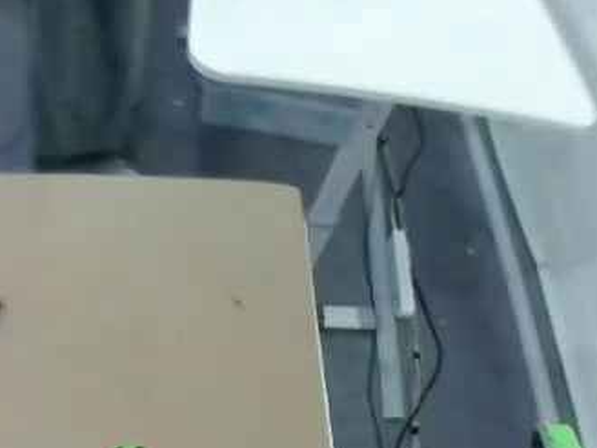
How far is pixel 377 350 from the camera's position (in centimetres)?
166.8

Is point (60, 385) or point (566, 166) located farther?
point (566, 166)

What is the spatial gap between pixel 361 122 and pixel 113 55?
23.13 inches

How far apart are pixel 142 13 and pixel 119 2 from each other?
9.2 cm

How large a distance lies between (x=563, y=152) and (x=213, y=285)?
1.380 metres

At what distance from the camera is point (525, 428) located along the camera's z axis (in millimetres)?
1620

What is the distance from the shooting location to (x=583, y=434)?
1.539 meters

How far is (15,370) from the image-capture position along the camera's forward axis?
515 millimetres

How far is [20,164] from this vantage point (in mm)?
1682

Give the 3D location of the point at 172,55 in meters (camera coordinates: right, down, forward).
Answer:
(-0.401, -0.538, 2.032)

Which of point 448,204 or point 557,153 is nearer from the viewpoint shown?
point 557,153

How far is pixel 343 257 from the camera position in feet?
5.914

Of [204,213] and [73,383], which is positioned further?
[204,213]

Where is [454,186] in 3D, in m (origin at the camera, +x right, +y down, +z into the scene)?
(0.491, -0.123, 2.056)

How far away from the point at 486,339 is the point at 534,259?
282mm

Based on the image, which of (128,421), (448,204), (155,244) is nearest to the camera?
(128,421)

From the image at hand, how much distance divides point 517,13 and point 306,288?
0.691 meters

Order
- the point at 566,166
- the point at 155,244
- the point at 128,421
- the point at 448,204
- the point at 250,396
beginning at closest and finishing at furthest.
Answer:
the point at 128,421 → the point at 250,396 → the point at 155,244 → the point at 566,166 → the point at 448,204

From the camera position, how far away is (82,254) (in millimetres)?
592

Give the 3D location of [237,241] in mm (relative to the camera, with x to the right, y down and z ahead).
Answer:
(-59, 16, 640)

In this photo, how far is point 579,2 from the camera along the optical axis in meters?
1.608

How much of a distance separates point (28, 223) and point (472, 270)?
1.498 meters

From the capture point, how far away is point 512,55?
95.8 cm
